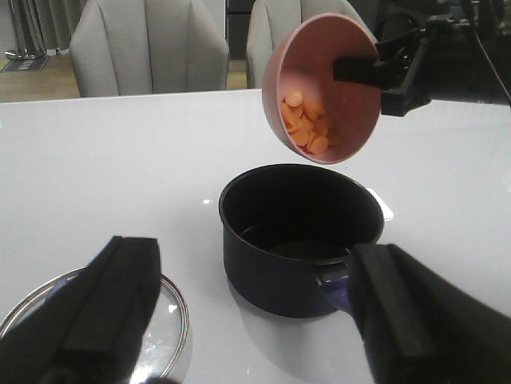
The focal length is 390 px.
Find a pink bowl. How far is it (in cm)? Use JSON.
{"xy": [299, 64], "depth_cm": 37.7}
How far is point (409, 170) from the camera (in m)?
0.646
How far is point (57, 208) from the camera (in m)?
0.530
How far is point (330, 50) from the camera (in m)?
0.369
